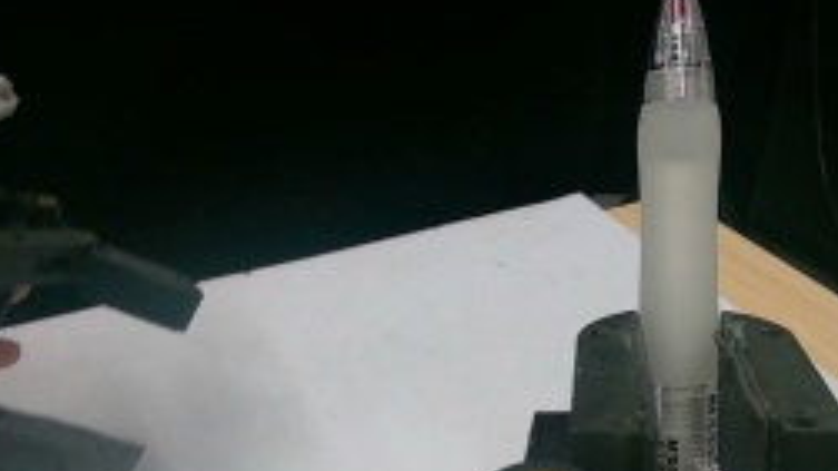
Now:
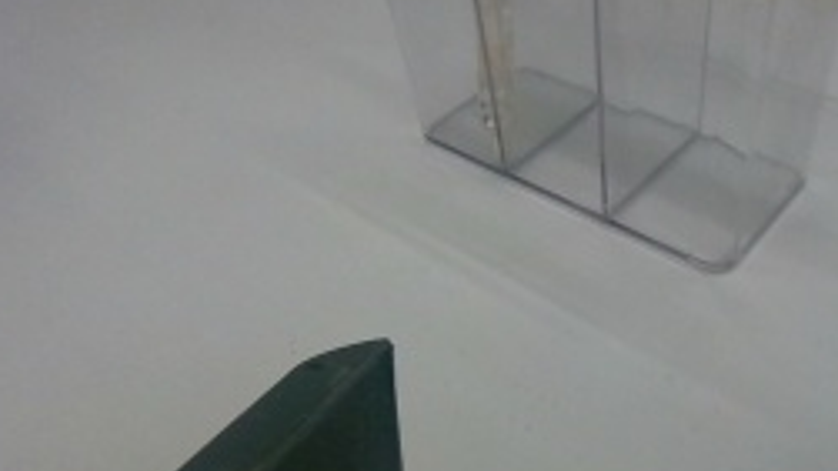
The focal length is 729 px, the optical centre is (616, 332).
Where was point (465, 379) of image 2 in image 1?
out of view
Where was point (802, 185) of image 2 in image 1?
out of view
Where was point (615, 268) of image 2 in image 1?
out of view
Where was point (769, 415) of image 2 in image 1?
out of view
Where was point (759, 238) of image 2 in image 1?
out of view
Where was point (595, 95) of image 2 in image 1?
out of view
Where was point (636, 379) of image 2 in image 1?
out of view
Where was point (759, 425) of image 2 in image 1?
out of view
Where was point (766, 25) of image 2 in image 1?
out of view
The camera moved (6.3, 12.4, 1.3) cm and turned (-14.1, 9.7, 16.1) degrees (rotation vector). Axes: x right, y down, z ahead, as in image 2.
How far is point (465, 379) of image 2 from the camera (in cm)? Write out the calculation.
In image 1: out of view, so can't triangulate
Depth ~ 19.2 cm
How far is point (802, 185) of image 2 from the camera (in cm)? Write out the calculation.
In image 1: out of view, so can't triangulate
Depth ~ 24.1 cm
